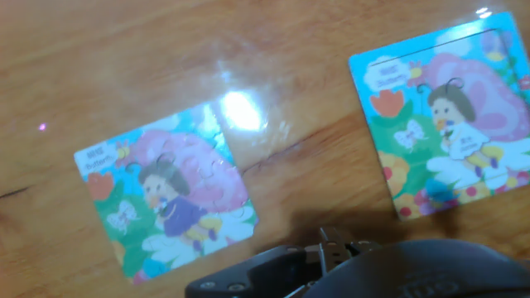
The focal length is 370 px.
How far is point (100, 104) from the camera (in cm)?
31.8
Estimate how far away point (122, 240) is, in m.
0.32
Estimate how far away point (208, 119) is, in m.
0.32
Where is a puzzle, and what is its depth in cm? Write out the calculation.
Pixel: (161, 176)
Opposite edges: (101, 220), (234, 164)
Span in the image = √((234 − 101)² + (220 − 164)²) = 144 px
Real span ≈ 12.0 cm
Distance from the camera = focal length × real span ÷ span in the image = 370 × 12.0 ÷ 144 = 30.8 cm
